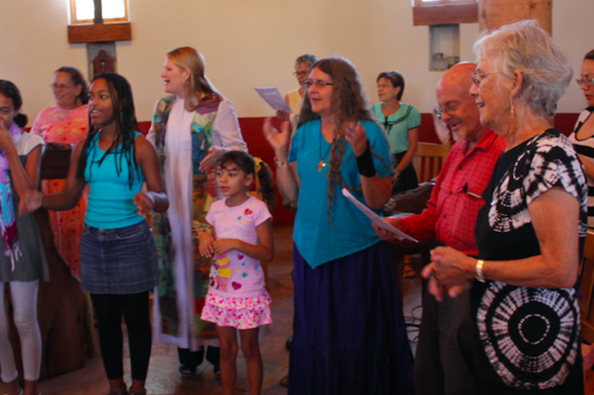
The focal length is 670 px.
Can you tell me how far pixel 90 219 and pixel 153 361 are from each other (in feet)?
4.34

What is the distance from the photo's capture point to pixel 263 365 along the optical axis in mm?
3969

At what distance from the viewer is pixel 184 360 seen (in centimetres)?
378

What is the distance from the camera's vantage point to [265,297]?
3.13 metres

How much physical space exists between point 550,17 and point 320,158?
1.14 m

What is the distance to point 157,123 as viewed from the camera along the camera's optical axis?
11.9 ft

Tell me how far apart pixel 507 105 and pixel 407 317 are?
3062 mm

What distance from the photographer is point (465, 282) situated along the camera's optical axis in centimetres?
172

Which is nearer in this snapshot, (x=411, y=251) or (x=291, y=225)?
(x=411, y=251)

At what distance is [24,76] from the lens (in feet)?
24.1

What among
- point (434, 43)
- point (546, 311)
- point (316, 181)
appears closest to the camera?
point (546, 311)

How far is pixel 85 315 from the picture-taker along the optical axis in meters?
4.06

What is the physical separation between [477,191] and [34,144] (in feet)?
7.38

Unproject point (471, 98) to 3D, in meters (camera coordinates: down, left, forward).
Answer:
(-0.34, -0.59, 2.27)

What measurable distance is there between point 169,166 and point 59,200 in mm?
626

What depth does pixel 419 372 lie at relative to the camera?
8.37 ft

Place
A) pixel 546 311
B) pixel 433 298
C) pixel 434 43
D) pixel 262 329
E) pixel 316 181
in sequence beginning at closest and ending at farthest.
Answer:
pixel 546 311 < pixel 433 298 < pixel 316 181 < pixel 262 329 < pixel 434 43

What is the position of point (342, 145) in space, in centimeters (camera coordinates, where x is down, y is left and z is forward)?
(-22, -19, 284)

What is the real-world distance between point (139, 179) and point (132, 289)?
51 centimetres

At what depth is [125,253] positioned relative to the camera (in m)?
3.04

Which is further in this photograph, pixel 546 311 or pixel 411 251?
pixel 411 251

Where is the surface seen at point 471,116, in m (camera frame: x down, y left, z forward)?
(-0.28, -0.59, 2.27)

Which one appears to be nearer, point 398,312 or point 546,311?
point 546,311
